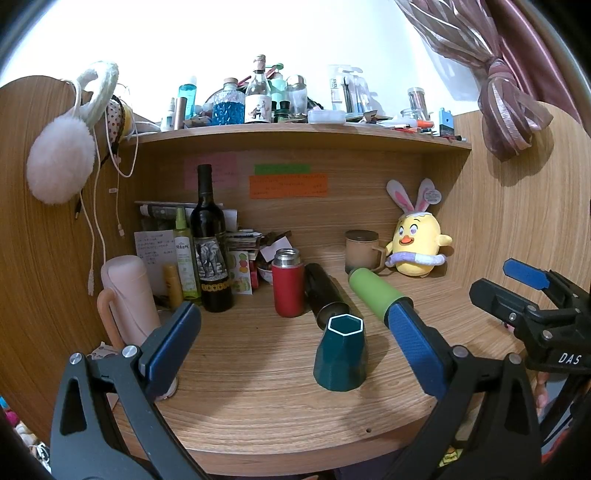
**Question:** Say which is more distant from the camera: pixel x=396, y=183 or pixel x=381, y=388.
**Answer:** Pixel x=396, y=183

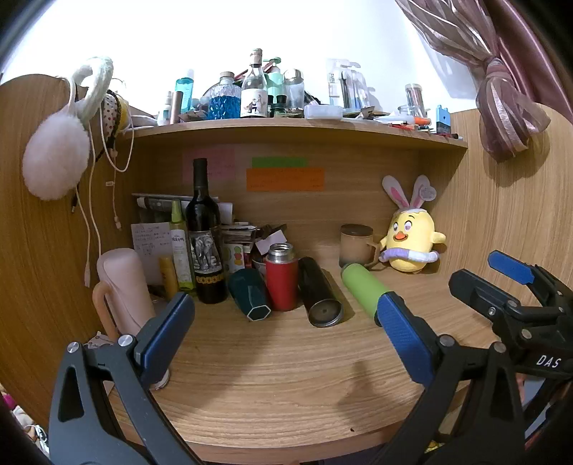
**Question:** Say which is more distant from the camera: pixel x=196, y=318 or pixel x=394, y=368.
**Answer:** Pixel x=196, y=318

